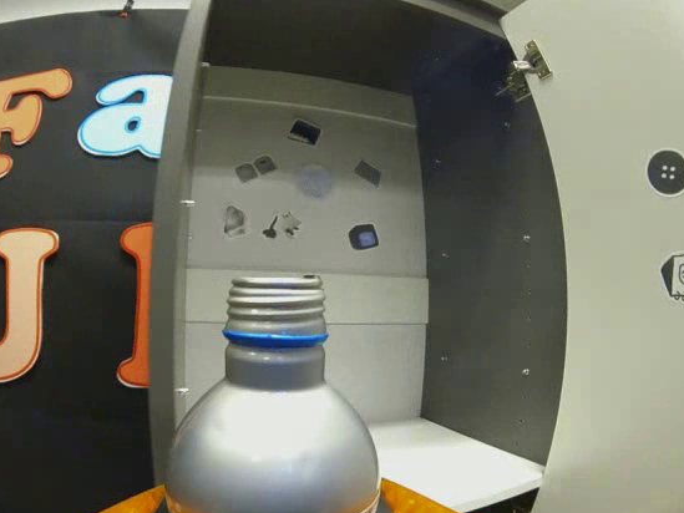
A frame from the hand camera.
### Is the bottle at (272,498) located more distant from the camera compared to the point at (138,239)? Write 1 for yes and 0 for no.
0

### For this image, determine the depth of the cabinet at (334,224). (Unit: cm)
54.7

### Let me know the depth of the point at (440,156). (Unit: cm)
57.1

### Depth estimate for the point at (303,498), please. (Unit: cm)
7.8

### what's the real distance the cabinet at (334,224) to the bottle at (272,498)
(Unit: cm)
48.5

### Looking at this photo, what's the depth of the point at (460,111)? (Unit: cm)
52.2

